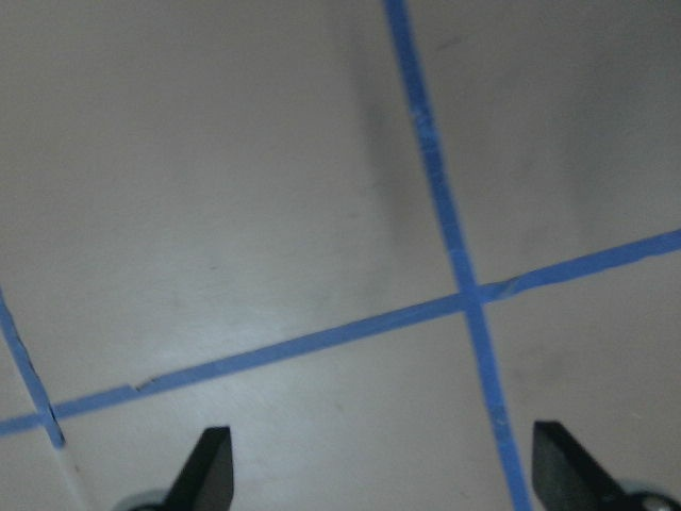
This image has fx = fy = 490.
Tell me the distance from the viewpoint to pixel x=0, y=185. I need it in cm. Return JSON.
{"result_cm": 25.3}
Give me the depth of pixel x=522, y=345. I need it in cm. Return JSON.
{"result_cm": 25.4}
Find the distance between pixel x=75, y=71 and the camera. I need it in cm. Return JSON.
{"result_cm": 23.9}
How far away does pixel x=533, y=179 sit from the point where this was shot in cm? Return JSON.
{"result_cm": 23.6}
I'm trying to tell which is farther from the camera, pixel x=159, y=330 or pixel x=568, y=79. Return JSON.
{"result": "pixel x=159, y=330"}
What's the spatial distance between pixel x=568, y=79 and pixel x=0, y=185 in cm? Return JSON.
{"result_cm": 28.6}
How far does the camera sit from pixel x=408, y=143 in cm? Return JSON.
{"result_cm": 23.6}
Please compute the straight-line distance between pixel x=75, y=71 and pixel x=159, y=330. I need it in cm. Return JSON.
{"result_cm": 13.6}
